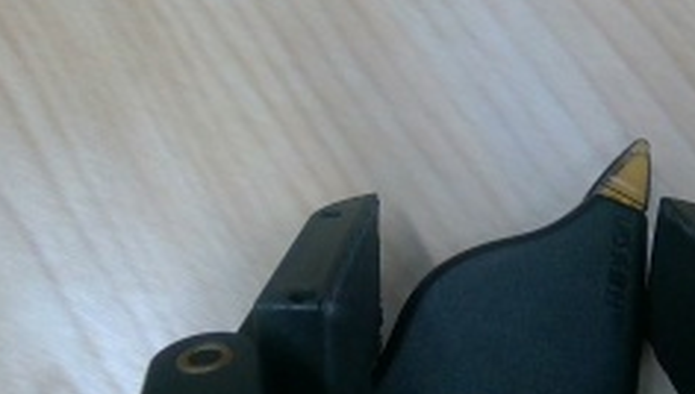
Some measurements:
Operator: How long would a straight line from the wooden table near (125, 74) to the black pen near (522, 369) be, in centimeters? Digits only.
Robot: 9.4
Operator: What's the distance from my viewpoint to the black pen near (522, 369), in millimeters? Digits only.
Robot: 79
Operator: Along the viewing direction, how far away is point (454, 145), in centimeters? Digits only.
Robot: 11.9
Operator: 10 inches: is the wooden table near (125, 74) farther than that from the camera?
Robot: no
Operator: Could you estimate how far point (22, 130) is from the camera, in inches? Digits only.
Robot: 5.0
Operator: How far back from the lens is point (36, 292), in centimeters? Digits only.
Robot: 11.6
